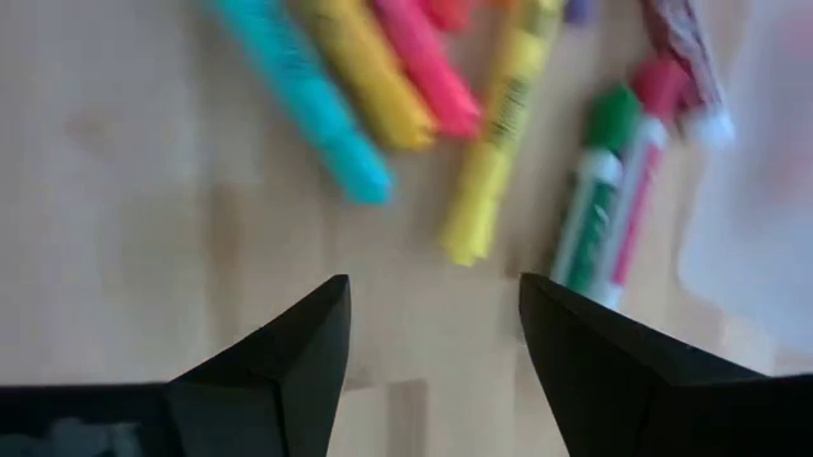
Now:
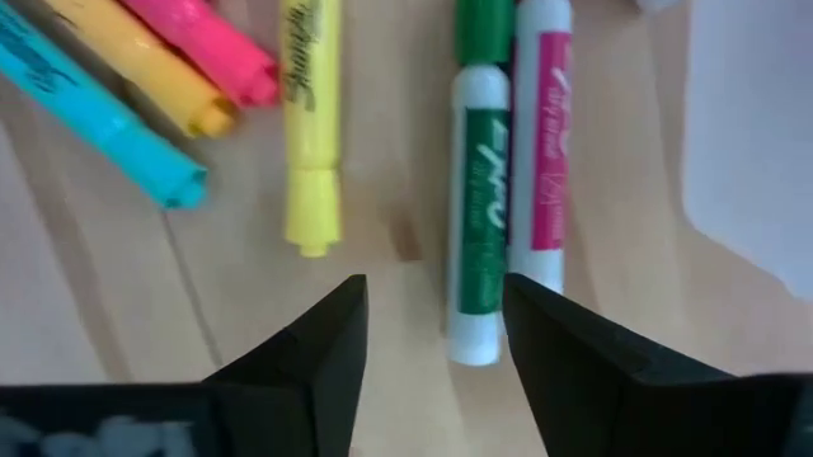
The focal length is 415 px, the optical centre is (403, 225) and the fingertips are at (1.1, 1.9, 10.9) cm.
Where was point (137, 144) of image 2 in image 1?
[354, 143]
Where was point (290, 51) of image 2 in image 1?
[499, 106]
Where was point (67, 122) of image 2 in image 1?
[297, 108]
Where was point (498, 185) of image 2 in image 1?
[601, 236]
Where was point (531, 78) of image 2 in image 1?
[636, 171]
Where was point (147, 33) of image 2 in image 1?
[391, 54]
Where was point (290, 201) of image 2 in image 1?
[459, 217]
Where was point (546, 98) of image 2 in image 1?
[644, 189]
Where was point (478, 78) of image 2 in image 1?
[605, 159]
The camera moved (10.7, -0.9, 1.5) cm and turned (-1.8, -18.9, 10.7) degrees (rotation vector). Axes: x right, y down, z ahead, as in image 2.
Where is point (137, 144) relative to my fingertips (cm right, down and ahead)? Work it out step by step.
In image 1: (354, 143)
Lens distortion: small
Corrected for the turn = (354, 143) rotated by (1.8, 18.9, -10.7) degrees = (476, 126)
Shift in x = 476 − 137 = 339 px
Pixels from centre = 476 − 403 = 73 px
Depth = (focal length × move right − pixels from centre × move ahead) ÷ shift = (415 × 10.7 − 73 × 1.5) ÷ 339 = (4440.5 − 109.5) ÷ 339 = 4331 ÷ 339 = 12.8 cm
Right of the camera = (x − centre x) × depth ÷ focal length = (137 − 403) × 12.8 ÷ 415 = -8.2 cm
Down from the camera = (y − centre y) × depth ÷ focal length = (144 − 225) × 12.8 ÷ 415 = -2.5 cm
From the fingertips = (right, down, depth) − fingertips = (-8.2, -2.5, 12.8) − (1.1, 1.9, 10.9) = (-9.3, -4.4, 1.9) cm
Between the fingers? no
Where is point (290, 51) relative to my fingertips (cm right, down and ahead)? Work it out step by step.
In image 1: (499, 106)
Lens distortion: small
Corrected for the turn = (499, 106) rotated by (1.8, 18.9, -10.7) degrees = (632, 42)
Shift in x = 632 − 290 = 342 px
Pixels from centre = 632 − 403 = 229 px
Depth = (focal length × move right − pixels from centre × move ahead) ÷ shift = (415 × 10.7 − 229 × 1.5) ÷ 342 = (4440.5 − 343.5) ÷ 342 = 4097 ÷ 342 = 12.0 cm
Right of the camera = (x − centre x) × depth ÷ focal length = (290 − 403) × 12.0 ÷ 415 = -3.3 cm
Down from the camera = (y − centre y) × depth ÷ focal length = (51 − 225) × 12.0 ÷ 415 = -5.0 cm
From the fingertips = (right, down, depth) − fingertips = (-3.3, -5.0, 12.0) − (1.1, 1.9, 10.9) = (-4.4, -6.9, 1.1) cm
Between the fingers? no
